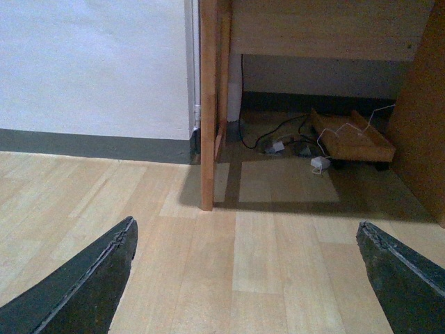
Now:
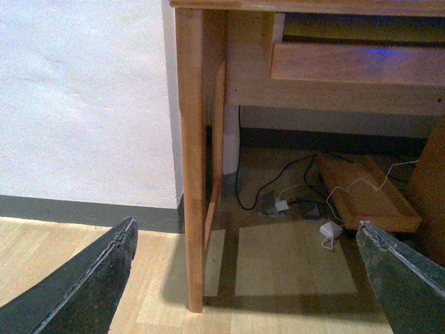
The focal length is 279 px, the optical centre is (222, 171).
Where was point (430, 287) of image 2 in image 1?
on the gripper
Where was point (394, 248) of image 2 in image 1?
on the gripper
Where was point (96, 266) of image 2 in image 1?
on the gripper
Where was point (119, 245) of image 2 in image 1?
on the gripper
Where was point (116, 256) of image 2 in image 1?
on the gripper
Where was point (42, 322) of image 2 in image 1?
on the gripper
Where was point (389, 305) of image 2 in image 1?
on the gripper
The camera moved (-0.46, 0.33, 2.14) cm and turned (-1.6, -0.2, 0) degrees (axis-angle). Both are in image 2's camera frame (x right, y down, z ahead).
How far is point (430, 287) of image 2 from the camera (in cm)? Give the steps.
In image 1: it moves with the camera, so can't triangulate
Depth by eye ≈ 7.0 cm
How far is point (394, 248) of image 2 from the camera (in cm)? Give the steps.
In image 1: it moves with the camera, so can't triangulate
Depth by eye ≈ 8.3 cm
